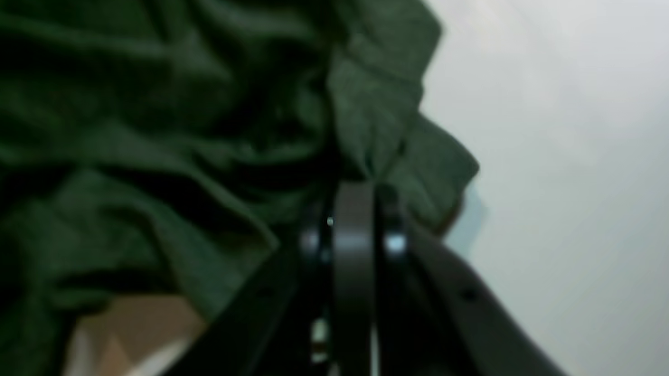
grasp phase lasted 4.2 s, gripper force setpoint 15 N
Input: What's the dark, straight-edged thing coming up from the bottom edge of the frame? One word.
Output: Gripper
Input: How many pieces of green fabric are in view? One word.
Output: One
Input: In terms of distance to the camera, which is greater: the spot at pixel (420, 240) or the spot at pixel (538, 319)?
Output: The spot at pixel (538, 319).
Input: Estimate, in the real 3D scene, the distance from the spot at pixel (193, 280) to the cloth at pixel (383, 117). I need it in cm.
Output: 7.8cm.
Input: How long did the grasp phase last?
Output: The grasp phase lasted 4.2 s.
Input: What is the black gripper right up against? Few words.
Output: the dark green cloth
